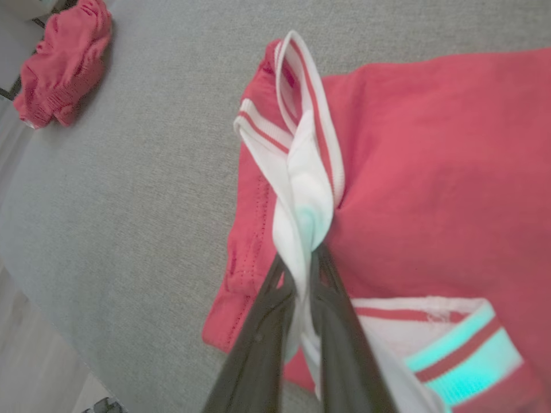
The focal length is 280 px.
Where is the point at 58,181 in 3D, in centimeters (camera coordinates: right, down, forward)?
(-22.5, -2.5, 31.1)

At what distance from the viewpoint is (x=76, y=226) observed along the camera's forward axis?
26.8 centimetres

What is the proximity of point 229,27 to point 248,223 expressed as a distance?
179mm

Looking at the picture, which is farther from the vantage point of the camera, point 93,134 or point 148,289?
point 93,134

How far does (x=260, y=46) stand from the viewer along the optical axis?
20.9 centimetres

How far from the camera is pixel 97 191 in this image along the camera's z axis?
0.262 m

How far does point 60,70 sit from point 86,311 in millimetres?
238

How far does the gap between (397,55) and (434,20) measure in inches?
1.03

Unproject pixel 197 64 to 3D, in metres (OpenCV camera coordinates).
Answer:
(-0.062, -0.114, 0.241)

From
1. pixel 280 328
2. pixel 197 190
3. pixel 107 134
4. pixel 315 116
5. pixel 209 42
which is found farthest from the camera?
pixel 107 134

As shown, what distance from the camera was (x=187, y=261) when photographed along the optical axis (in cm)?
18.1

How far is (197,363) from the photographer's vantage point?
16.2 cm

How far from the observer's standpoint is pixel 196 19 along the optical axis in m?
0.272

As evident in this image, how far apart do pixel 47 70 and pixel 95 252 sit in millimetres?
196

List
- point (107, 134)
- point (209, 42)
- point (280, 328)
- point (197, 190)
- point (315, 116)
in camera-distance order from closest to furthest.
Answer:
point (280, 328), point (315, 116), point (197, 190), point (209, 42), point (107, 134)

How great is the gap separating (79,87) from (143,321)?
0.255 metres

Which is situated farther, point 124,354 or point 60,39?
point 60,39

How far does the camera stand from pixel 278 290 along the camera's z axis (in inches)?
3.06

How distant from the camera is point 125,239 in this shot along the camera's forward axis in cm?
22.1

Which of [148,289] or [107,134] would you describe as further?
[107,134]

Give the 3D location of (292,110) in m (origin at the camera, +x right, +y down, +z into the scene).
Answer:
(0.007, -0.039, 0.118)

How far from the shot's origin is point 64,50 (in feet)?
1.023

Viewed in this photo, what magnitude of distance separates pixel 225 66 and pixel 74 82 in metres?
0.185
